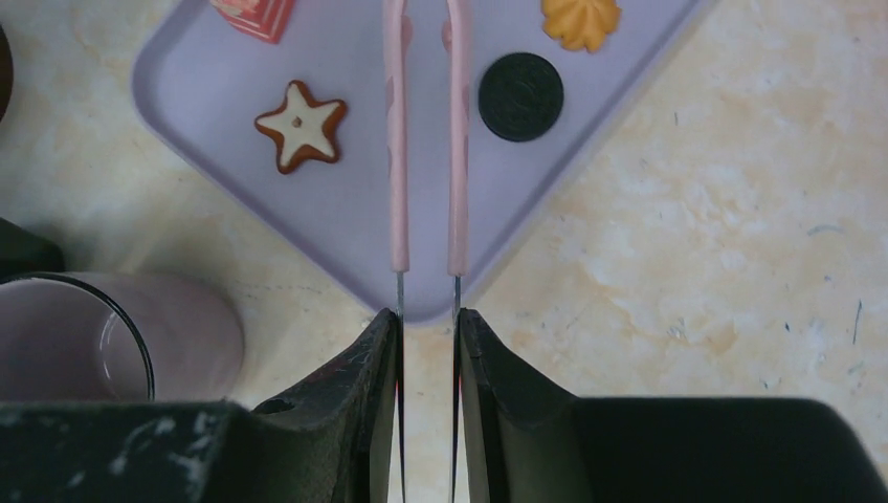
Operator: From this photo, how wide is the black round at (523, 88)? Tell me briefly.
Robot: 4.4 cm
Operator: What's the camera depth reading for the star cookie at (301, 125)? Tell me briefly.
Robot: 24.1 cm or so.
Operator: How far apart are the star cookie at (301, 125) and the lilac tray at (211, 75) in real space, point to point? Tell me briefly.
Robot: 6.4 cm
